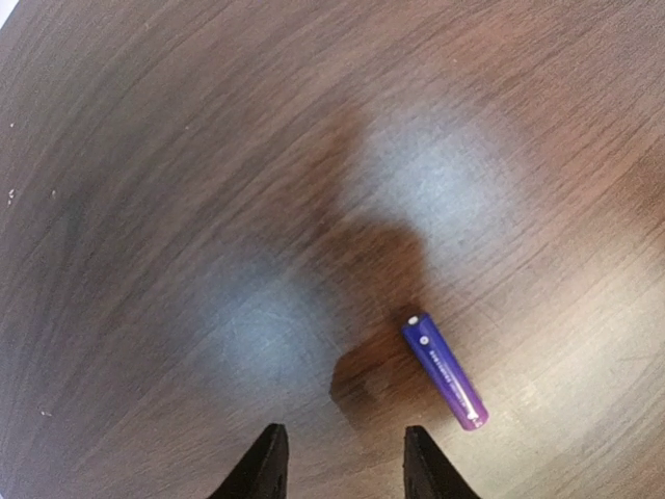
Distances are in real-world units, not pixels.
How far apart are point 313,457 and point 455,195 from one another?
0.109 m

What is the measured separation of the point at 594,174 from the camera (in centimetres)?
9.5

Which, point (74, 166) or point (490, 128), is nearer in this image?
point (490, 128)

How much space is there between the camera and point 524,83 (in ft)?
0.318

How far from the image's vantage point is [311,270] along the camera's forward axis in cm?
11.6

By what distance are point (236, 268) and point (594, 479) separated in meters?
0.171

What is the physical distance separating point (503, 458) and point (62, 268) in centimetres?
21.9

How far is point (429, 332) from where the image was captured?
0.102m

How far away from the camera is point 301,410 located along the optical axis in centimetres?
12.0

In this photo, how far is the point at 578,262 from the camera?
0.098 metres

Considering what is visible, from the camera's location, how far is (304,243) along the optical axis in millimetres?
115

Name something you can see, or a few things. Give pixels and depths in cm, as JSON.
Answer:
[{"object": "battery", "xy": [446, 371], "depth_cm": 10.2}]

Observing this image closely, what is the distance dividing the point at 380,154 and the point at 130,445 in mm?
182

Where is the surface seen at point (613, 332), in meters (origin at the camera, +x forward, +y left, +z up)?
(0.097, -0.097, -0.026)

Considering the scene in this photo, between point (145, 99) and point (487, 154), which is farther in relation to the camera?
point (145, 99)

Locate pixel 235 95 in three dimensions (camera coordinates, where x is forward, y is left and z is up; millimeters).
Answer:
(116, 39, 61)

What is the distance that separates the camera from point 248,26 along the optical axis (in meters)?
0.113

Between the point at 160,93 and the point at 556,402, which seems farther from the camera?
the point at 160,93
